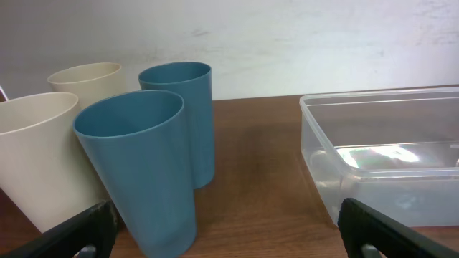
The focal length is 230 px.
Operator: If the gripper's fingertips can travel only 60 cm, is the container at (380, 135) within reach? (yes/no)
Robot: Yes.
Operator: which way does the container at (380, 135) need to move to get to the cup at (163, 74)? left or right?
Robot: Left.
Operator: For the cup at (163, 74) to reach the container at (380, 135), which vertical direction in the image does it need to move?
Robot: Down.
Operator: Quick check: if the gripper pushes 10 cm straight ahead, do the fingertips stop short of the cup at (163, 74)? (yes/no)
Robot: Yes.
